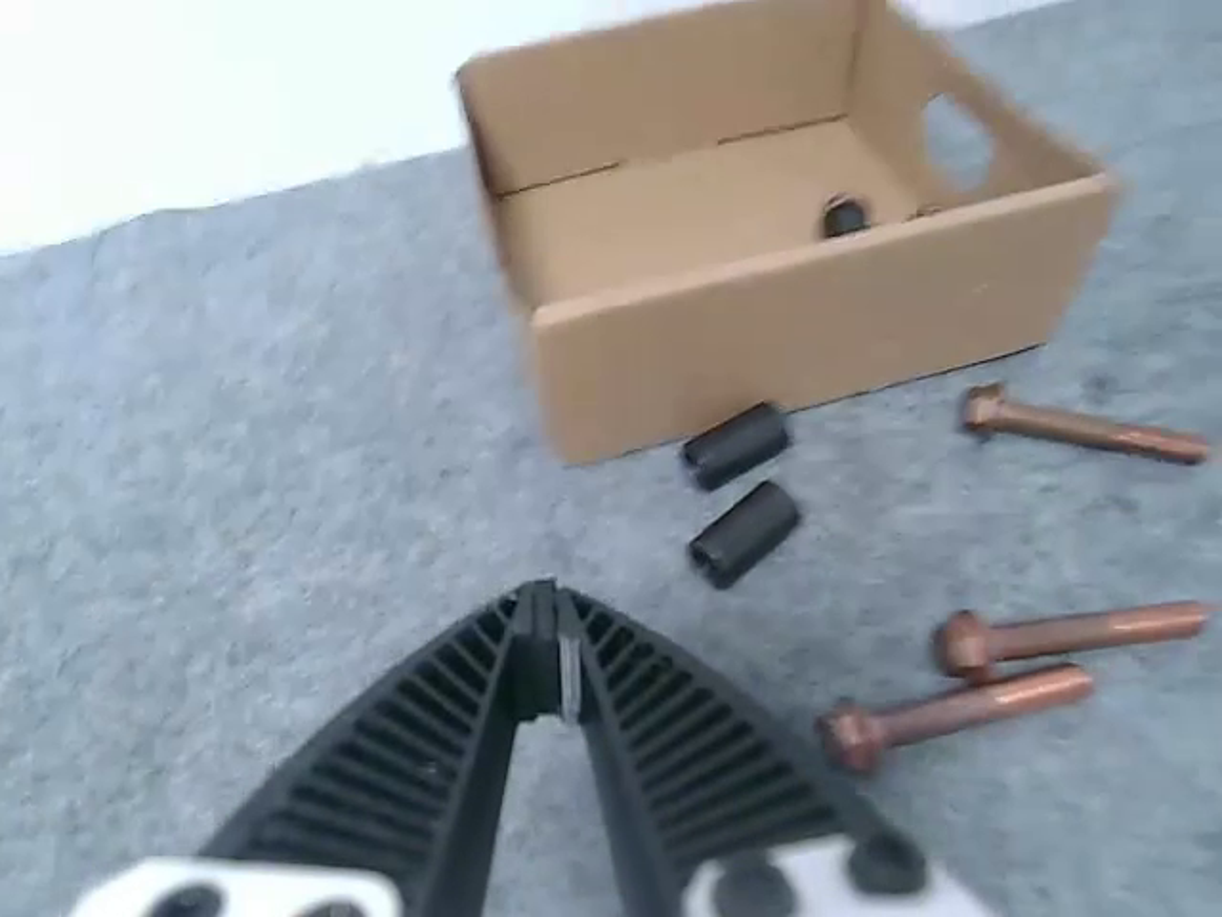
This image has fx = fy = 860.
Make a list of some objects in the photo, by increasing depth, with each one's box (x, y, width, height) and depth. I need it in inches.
copper bolt: [817, 665, 275, 109]; 8.5 in
copper bolt: [934, 602, 275, 82]; 9.1 in
black cylinder: [687, 481, 113, 107]; 10.3 in
black cylinder: [682, 403, 108, 88]; 11.1 in
copper bolt: [962, 384, 247, 80]; 11.2 in
brown cardboard box: [458, 0, 657, 462]; 15.4 in

